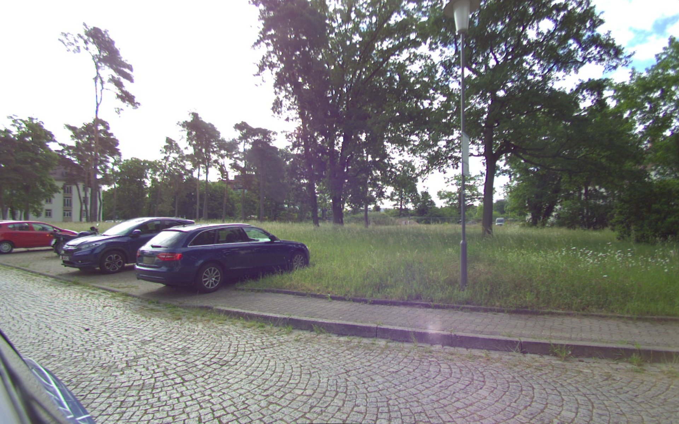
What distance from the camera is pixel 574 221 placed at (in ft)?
127

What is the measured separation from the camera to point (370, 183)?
36.2 metres

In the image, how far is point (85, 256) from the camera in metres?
9.74

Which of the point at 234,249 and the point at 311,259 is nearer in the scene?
the point at 234,249

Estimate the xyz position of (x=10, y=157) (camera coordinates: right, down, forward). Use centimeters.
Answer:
(-4391, -709, 4778)

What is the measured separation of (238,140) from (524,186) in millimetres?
49029

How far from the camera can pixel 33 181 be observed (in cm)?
5177

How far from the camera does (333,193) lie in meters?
32.8

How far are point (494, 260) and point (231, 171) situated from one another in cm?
6531

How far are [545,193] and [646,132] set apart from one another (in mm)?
11883

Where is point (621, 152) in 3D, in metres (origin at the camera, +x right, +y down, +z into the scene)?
(14.08, -2.77, 17.30)

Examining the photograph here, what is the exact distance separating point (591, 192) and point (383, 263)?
136ft

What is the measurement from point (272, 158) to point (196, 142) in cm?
1477

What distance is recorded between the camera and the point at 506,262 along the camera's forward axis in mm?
7267

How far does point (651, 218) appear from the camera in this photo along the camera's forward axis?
18730 mm

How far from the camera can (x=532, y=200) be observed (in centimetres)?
4040

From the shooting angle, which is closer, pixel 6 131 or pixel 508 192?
pixel 508 192

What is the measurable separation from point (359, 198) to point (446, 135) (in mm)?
16720

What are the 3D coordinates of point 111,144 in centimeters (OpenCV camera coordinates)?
(-3684, -1064, 5846)

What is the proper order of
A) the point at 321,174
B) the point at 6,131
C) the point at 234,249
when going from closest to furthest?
the point at 234,249 → the point at 321,174 → the point at 6,131

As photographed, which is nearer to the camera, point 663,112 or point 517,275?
point 517,275

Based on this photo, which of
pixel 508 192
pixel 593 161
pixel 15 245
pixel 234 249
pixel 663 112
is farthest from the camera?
pixel 508 192

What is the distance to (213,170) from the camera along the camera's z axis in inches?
2702
